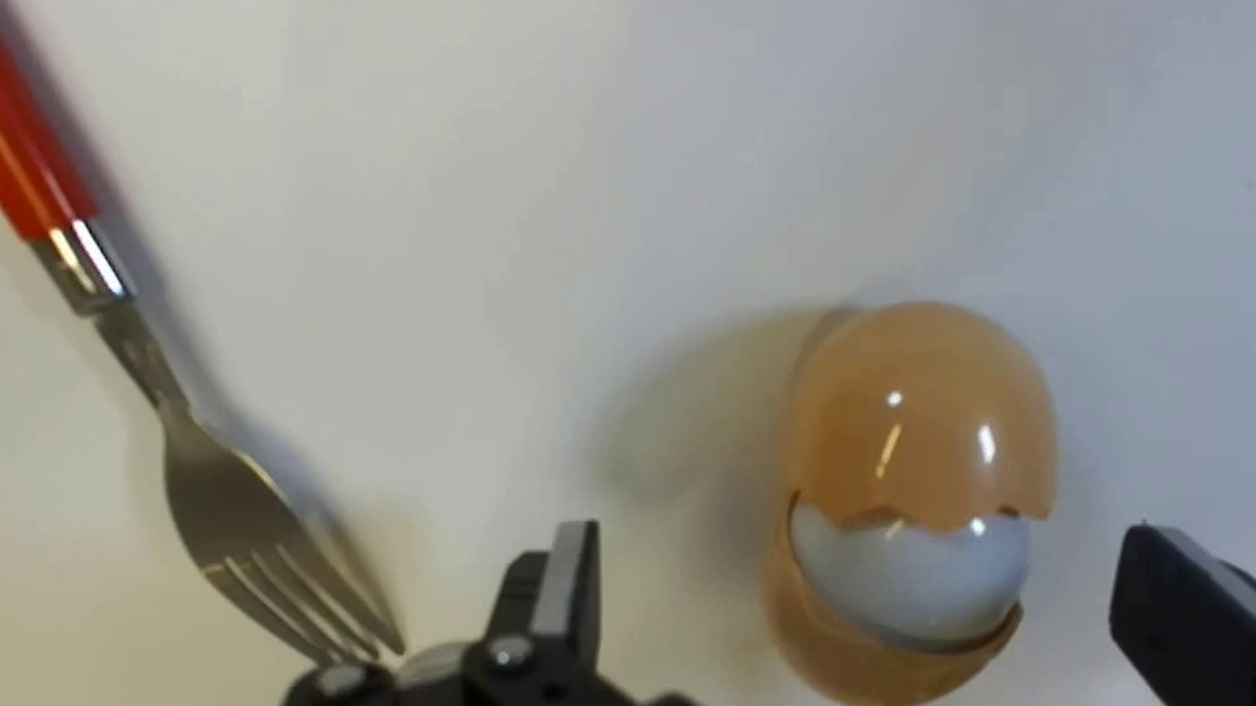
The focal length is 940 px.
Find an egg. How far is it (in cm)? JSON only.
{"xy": [928, 405], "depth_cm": 14.1}
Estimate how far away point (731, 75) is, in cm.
14.7
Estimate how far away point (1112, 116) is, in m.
0.146
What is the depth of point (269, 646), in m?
0.212
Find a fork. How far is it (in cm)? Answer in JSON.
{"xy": [237, 514], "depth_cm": 18.4}
